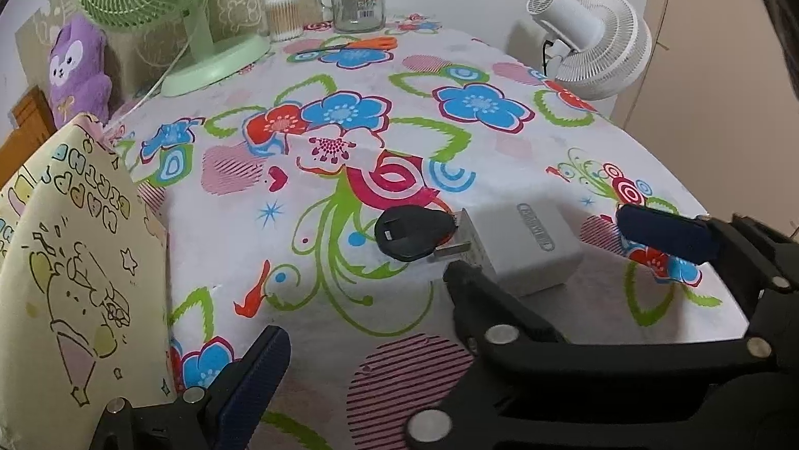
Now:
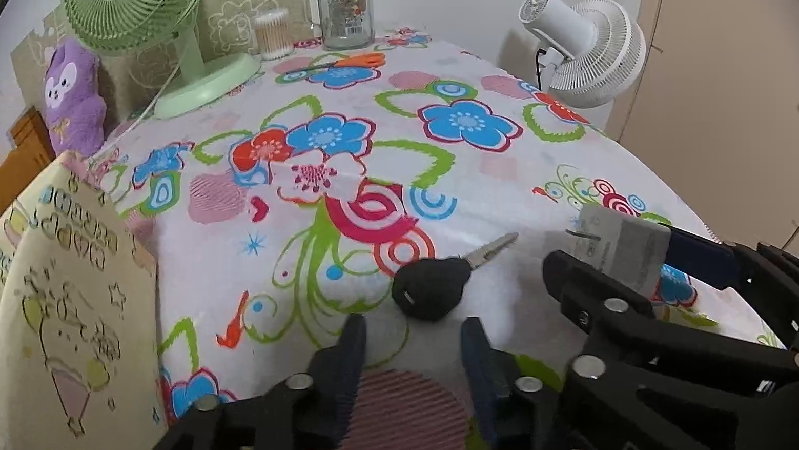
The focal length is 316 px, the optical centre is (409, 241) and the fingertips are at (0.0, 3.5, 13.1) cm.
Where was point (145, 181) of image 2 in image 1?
[154, 155]
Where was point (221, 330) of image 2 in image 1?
[239, 299]
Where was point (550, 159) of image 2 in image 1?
[561, 142]
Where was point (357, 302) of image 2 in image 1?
[380, 268]
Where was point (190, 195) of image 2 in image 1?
[203, 166]
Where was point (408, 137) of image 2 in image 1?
[424, 115]
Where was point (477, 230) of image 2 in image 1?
[497, 202]
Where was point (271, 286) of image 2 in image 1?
[292, 252]
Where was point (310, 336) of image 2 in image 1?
[334, 303]
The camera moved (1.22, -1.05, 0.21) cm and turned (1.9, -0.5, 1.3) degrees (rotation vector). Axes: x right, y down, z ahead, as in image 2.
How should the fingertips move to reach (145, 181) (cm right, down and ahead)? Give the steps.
Match in image 1: (154, 155)
Lens distortion: too large to triangulate
Depth ≈ 20.7 cm
Right of the camera ≈ -24.0 cm
Down from the camera ≈ -5.5 cm
From the fingertips = (right, down, depth) − fingertips = (-24.0, -5.5, 20.7) − (0.0, 3.5, 13.1) = (-24.0, -9.0, 7.6) cm
Between the fingers? no
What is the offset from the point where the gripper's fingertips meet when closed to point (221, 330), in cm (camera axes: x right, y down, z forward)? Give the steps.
Match in image 1: (239, 299)
Lens distortion: too large to triangulate
Depth ≈ 12.8 cm
Right of the camera ≈ -9.1 cm
Down from the camera ≈ 4.3 cm
From the fingertips = (right, down, depth) − fingertips = (-9.1, 4.3, 12.8) − (0.0, 3.5, 13.1) = (-9.1, 0.8, -0.3) cm
Between the fingers? no
